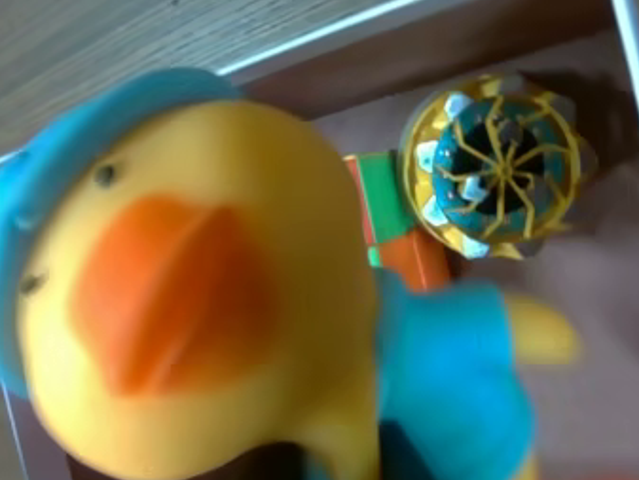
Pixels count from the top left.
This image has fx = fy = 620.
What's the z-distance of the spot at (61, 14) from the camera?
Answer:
approx. 11.4 inches
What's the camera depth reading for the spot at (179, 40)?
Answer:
approx. 10.1 inches
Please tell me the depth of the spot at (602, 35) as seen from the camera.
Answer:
approx. 6.7 inches
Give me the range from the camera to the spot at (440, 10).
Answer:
approx. 4.6 inches
